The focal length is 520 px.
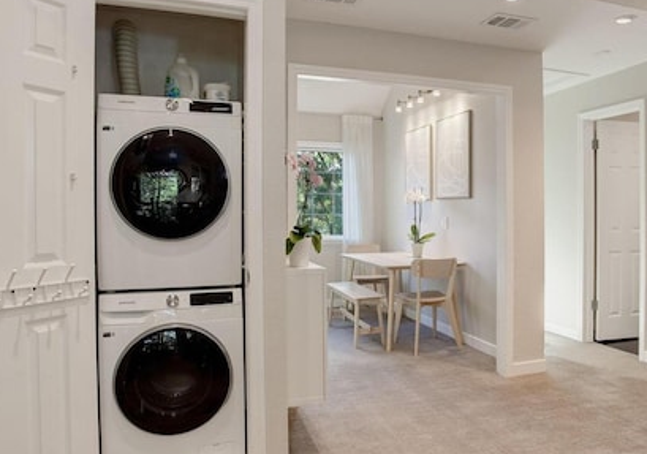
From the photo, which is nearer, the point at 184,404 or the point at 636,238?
the point at 184,404

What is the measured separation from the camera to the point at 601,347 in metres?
4.48

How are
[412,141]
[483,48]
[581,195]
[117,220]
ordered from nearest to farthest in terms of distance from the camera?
[117,220] → [483,48] → [581,195] → [412,141]

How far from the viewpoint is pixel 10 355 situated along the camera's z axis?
5.95 feet

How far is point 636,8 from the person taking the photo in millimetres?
2990

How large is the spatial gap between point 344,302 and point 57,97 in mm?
4431

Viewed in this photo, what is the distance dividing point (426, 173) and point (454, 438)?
10.5ft

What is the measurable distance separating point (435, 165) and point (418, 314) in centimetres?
163

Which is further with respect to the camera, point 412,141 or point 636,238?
point 412,141

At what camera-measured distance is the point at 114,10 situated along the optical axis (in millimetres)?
2576

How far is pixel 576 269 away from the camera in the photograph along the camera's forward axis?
15.5 feet

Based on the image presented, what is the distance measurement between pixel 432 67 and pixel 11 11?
2553 millimetres

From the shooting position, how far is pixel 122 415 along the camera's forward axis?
2.22 metres

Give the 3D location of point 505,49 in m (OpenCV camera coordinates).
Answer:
(1.35, -1.31, 3.73)

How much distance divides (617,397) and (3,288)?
11.2ft

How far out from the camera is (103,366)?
2202mm

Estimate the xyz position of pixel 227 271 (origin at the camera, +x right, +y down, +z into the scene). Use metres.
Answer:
(-0.42, 0.20, 2.34)

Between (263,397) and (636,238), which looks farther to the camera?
(636,238)

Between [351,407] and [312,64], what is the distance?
7.20 ft

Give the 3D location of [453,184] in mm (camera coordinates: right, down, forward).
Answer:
(1234, -402, 4783)

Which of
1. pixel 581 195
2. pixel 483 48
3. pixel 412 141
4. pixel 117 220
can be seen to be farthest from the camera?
pixel 412 141

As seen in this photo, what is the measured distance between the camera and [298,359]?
2.65 m

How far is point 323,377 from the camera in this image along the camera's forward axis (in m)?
2.69
